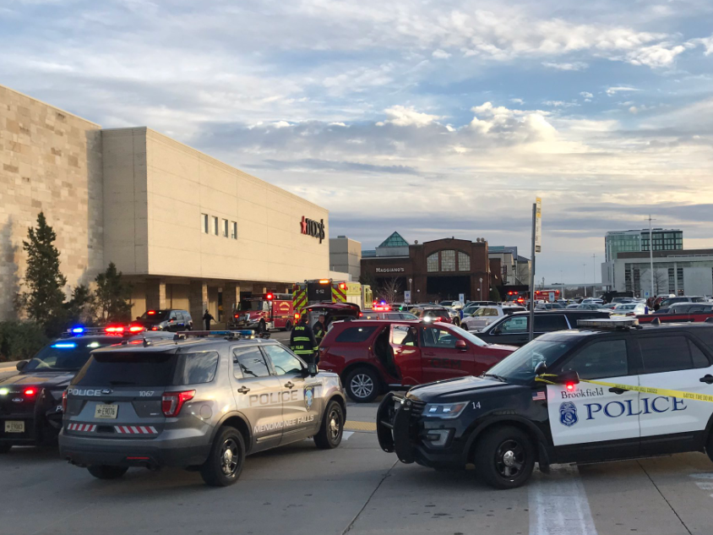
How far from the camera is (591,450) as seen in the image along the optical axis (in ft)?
27.3

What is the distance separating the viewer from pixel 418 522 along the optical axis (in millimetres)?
7069

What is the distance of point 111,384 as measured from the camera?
8.36 meters

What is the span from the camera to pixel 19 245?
119 feet

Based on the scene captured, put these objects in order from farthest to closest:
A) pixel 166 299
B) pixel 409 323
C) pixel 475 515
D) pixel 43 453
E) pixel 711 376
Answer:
pixel 166 299
pixel 409 323
pixel 43 453
pixel 711 376
pixel 475 515

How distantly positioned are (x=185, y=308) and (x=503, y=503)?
51082mm

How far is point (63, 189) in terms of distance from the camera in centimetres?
3993

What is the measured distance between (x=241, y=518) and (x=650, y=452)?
4.44 m

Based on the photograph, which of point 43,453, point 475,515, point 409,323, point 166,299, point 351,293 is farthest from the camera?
point 166,299

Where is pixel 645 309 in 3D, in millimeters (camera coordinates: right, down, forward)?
(15142, 2212, 41113)

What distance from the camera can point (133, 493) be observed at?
8.59 m

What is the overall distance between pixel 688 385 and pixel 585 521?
2526mm

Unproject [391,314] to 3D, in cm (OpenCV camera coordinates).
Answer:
(127, 172, 2849)

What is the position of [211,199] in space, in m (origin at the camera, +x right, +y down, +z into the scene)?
(-9.80, -4.57, 52.80)

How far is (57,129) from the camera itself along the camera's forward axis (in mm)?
39549

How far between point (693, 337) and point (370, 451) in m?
4.41

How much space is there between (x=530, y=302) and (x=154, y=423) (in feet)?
26.0

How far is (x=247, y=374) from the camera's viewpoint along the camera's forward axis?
362 inches

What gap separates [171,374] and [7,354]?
26096 mm

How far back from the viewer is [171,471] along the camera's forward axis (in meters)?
9.67

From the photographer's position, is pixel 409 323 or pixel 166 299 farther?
pixel 166 299

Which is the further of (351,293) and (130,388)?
(351,293)

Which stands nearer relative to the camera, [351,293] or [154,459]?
[154,459]
